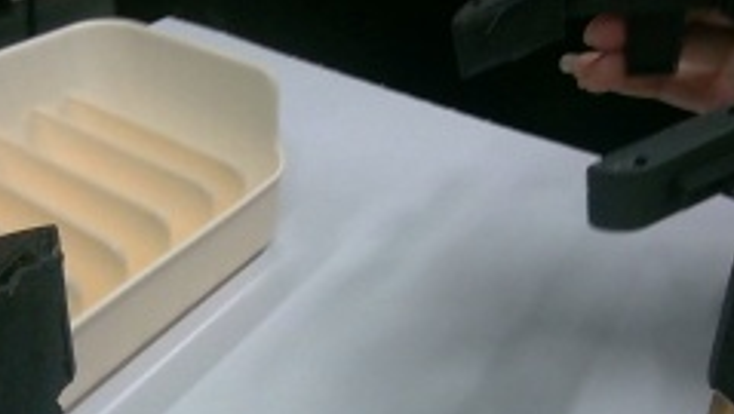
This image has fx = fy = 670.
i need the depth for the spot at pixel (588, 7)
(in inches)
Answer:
Approximately 9.1 in.
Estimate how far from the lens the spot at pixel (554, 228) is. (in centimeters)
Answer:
39.8 cm or so.
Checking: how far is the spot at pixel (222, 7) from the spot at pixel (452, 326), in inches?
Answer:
Roughly 53.5 in in a straight line.
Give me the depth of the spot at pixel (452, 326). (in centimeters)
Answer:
Close to 32.7 cm.
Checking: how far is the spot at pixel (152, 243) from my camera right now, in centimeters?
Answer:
Somewhere near 28.2 cm.
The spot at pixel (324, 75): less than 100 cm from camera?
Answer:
Yes
